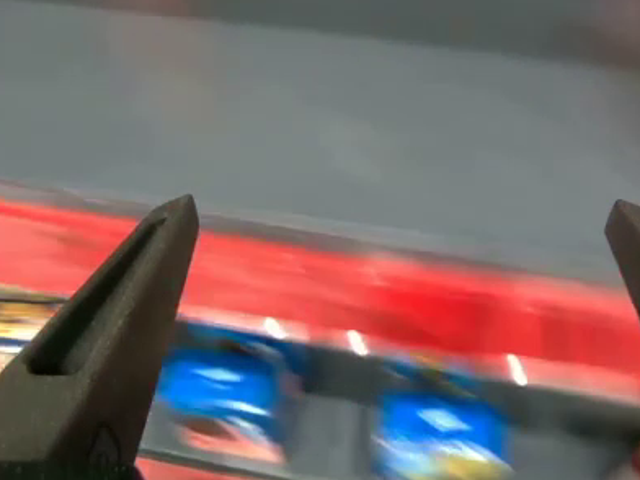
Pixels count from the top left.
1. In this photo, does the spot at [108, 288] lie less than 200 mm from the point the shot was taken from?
yes
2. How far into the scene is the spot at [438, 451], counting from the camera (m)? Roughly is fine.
0.42 m from the camera.
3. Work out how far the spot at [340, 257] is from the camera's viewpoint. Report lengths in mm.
The depth is 201 mm.
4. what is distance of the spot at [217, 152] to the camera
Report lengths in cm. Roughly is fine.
I'd estimate 23 cm.
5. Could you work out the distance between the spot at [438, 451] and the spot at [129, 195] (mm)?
Close to 322 mm.
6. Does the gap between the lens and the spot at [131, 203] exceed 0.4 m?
no
